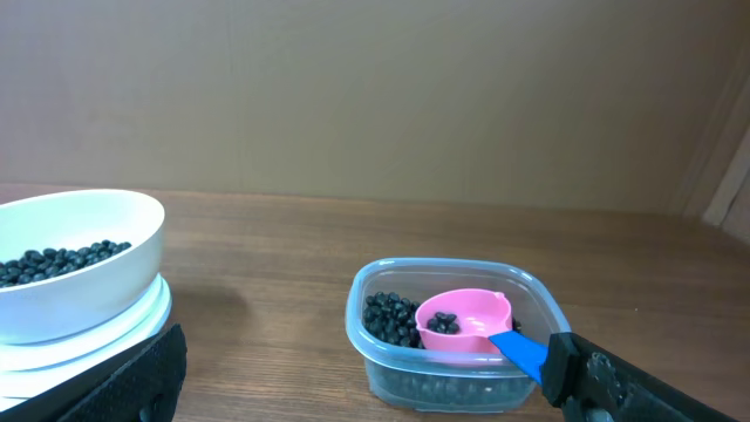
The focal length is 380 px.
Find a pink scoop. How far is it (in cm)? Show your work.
Position in the image: (481, 306)
Opposite edges: (415, 318), (511, 322)
Size in pixels = sqrt((511 - 415)^2 + (322 - 318)^2) = 96 px
Physical size: about 7.4 cm
Distance from the camera = focal length * physical size / size in pixels = 380 * 7.4 / 96 = 29.3 cm
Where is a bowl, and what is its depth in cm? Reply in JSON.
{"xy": [55, 306], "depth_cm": 25.6}
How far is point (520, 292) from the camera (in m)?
0.33
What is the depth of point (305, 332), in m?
0.36
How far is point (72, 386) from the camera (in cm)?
6.5
